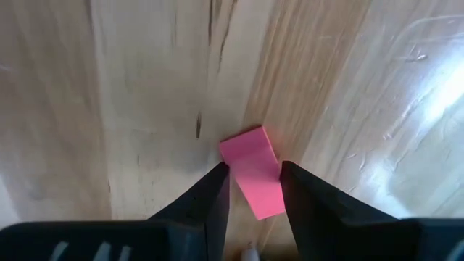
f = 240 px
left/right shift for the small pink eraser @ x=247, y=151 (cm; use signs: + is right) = -0.6
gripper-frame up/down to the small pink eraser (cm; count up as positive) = 1.2
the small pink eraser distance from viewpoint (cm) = 10.0
